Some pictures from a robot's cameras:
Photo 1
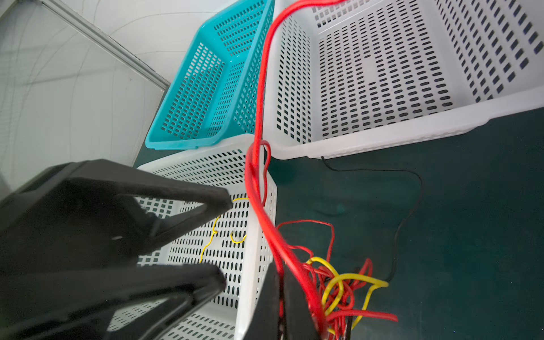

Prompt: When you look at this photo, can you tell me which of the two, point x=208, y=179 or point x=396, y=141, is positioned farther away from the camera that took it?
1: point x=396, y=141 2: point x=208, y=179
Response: 2

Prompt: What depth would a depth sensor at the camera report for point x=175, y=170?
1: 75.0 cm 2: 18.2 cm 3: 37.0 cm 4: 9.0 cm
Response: 3

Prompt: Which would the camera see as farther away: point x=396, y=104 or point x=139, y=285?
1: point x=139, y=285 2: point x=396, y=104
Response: 2

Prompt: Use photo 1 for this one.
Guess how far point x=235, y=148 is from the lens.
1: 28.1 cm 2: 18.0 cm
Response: 1

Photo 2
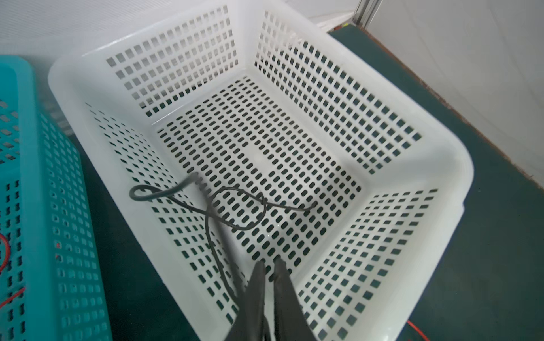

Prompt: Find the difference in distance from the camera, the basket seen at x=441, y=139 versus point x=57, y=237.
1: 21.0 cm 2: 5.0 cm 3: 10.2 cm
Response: 2

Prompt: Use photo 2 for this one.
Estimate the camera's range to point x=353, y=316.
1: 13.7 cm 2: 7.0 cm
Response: 1

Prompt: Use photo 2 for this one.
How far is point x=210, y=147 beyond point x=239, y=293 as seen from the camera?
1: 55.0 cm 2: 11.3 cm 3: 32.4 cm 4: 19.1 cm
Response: 2

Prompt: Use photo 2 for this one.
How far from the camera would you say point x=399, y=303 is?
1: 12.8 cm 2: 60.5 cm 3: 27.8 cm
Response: 1

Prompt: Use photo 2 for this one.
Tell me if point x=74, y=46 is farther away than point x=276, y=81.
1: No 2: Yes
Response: 1

